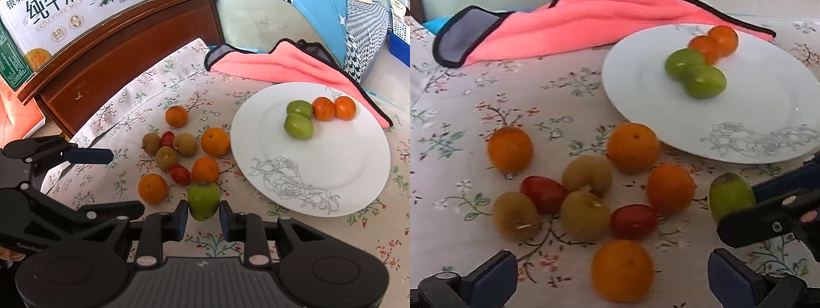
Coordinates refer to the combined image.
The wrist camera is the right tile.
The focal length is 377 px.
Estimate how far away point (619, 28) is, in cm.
37.0
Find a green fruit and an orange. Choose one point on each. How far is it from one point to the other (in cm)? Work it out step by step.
Green fruit: at (731, 196), depth ≈ 19.1 cm
Orange: at (622, 269), depth ≈ 18.2 cm
Offset across the image ≈ 6.7 cm
Depth offset = 19.1 - 18.2 = 0.9 cm
Total distance = sqrt(offset across the image^2 + depth offset^2) = sqrt(6.7^2 + 0.9^2) = 6.8 cm
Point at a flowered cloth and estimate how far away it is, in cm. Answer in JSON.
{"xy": [413, 99], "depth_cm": 30.7}
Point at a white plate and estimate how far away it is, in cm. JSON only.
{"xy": [766, 104], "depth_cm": 30.6}
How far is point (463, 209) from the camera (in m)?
0.227
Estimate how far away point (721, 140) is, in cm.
26.4
